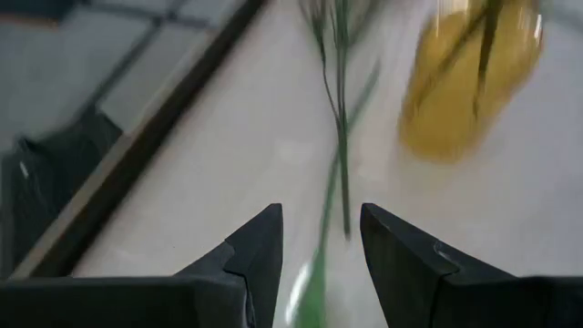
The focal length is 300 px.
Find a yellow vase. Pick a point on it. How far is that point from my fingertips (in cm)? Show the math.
Where the fingertips would meet: pixel (321, 218), depth ~ 11.0 cm
Yellow vase: pixel (466, 80), depth ~ 17.0 cm
Forward = object depth - fingertip depth = 17.0 - 11.0 = 6.0 cm
Right of the fingertips ~ 9.0 cm
Down from the fingertips ~ -6.9 cm
Straight-line distance = sqrt(forward**2 + right**2 + down**2) = sqrt(6.0**2 + 9.0**2 + (-6.9)**2) = 12.8 cm
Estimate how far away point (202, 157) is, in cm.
26.5
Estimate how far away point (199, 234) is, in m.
0.231
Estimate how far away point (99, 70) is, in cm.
169.1
